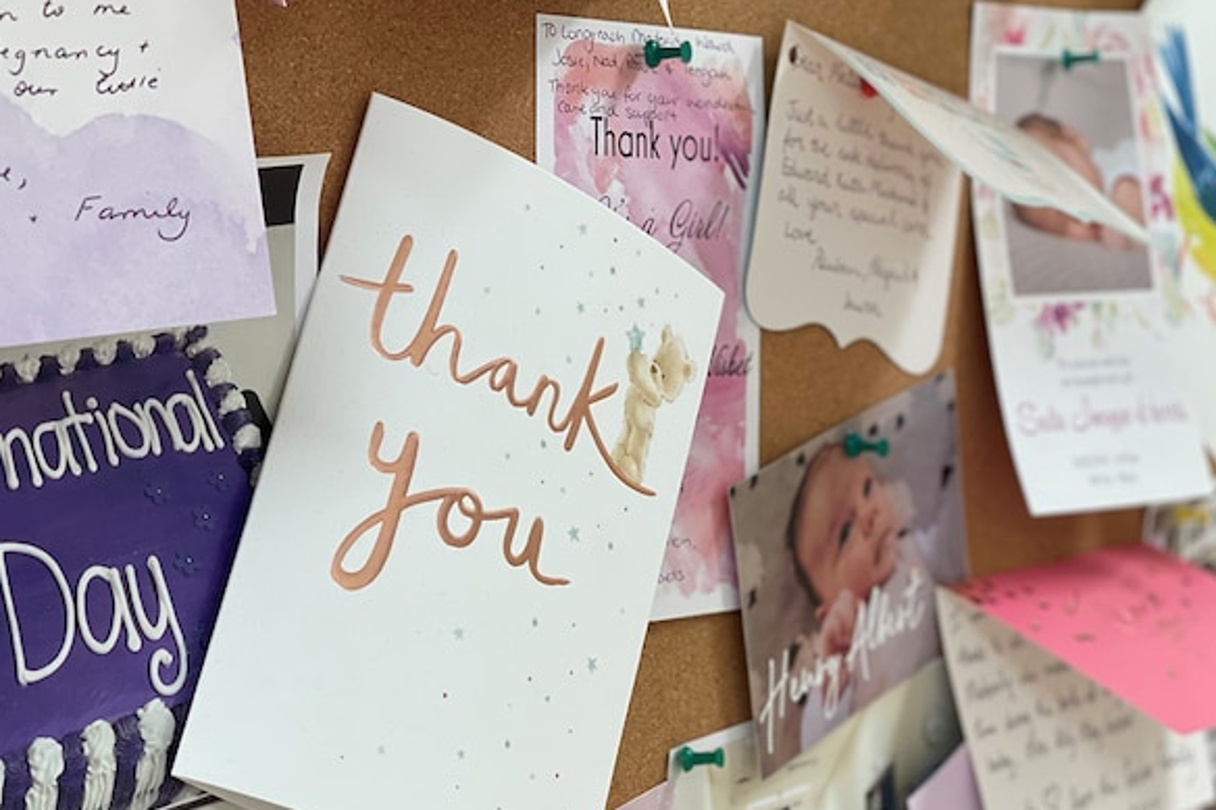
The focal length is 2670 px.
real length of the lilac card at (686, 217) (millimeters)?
156 millimeters
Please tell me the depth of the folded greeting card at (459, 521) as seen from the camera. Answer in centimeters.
64.3 centimeters
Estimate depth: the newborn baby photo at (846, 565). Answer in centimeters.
76.3 centimeters
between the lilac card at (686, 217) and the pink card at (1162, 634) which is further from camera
the pink card
